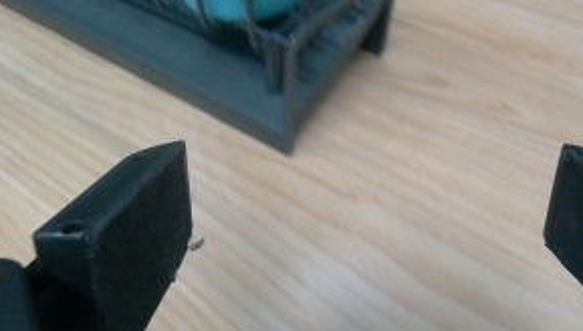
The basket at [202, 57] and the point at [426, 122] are 5 in apart.
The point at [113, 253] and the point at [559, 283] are 6 in apart.
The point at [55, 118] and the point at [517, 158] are 9 in apart.
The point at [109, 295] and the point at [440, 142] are 7 in apart.
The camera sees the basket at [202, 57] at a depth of 9 in.
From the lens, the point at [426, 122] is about 8 in away.
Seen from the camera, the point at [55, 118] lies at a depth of 9 in.
